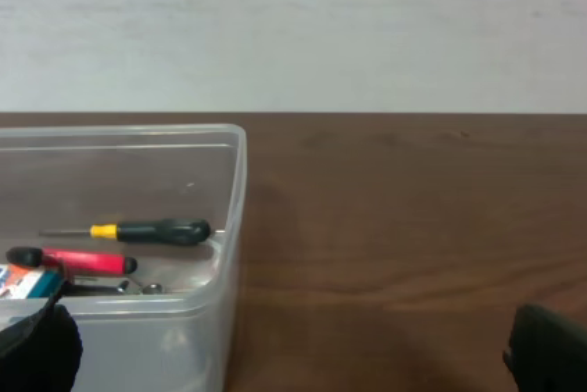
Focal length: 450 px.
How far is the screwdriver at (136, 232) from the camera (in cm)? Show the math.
Actual size ≈ 15.3 cm
Edge pixels: (39, 232), (210, 232)
Size in pixels = 210 − 39 = 171 px
Depth = focal length × actual size / size in pixels = 450 × 15.3 / 171 = 40.3 cm
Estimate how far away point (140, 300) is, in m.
0.211
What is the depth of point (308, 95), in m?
0.604
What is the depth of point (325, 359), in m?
0.287
